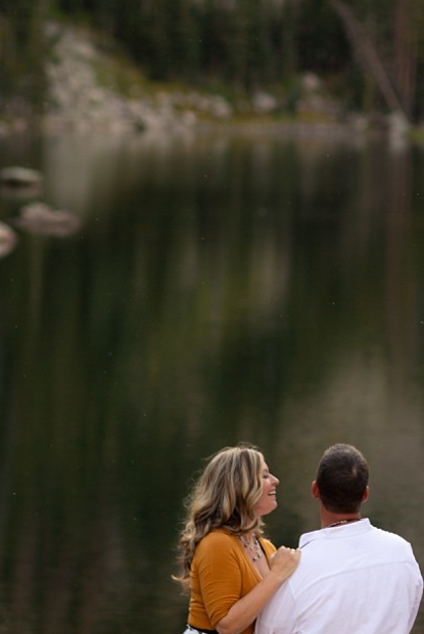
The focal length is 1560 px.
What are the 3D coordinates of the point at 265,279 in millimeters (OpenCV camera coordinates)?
(1450, -1033, 42441)

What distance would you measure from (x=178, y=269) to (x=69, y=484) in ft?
69.9

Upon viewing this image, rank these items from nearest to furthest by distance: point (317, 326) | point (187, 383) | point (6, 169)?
point (187, 383) < point (317, 326) < point (6, 169)

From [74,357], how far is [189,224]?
21317 mm

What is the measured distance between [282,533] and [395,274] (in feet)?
82.9

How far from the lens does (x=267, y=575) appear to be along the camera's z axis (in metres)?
5.31

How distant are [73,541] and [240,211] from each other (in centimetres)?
3751

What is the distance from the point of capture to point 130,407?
27.2 metres

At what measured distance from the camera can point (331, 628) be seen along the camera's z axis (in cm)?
526

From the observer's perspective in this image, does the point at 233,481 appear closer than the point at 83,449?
Yes

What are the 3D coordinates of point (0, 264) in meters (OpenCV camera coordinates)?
(-5.84, -1.44, 43.06)

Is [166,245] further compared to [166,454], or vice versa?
[166,245]

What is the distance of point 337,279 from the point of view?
1685 inches

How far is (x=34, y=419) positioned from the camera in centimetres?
2650

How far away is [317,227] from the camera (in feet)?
173

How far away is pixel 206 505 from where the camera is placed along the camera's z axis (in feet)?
18.0

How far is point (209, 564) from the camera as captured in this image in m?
5.39

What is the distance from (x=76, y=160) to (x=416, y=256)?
3551cm

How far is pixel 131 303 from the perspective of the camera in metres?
38.1

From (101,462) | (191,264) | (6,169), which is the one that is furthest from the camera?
(6,169)

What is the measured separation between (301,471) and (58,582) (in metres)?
5.62

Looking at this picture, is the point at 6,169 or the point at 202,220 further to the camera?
the point at 6,169

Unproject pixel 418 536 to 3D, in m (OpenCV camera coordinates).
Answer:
(2.66, 2.83, 20.12)
